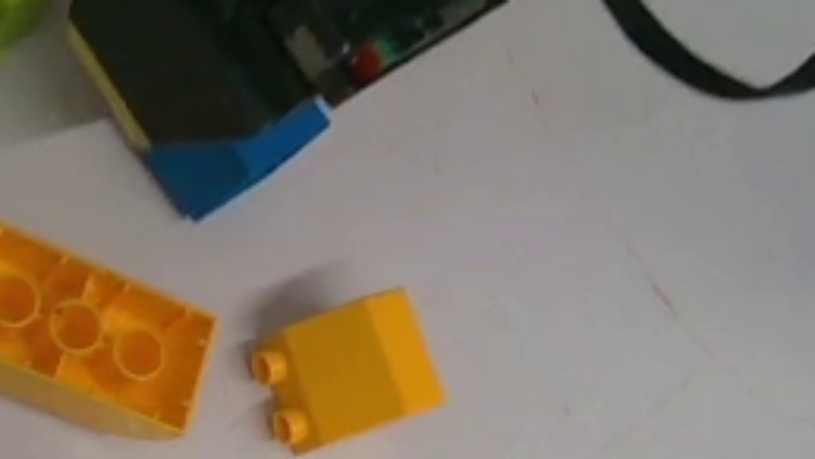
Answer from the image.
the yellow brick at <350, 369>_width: 4.0 cm.
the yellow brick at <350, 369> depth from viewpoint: 30.7 cm.
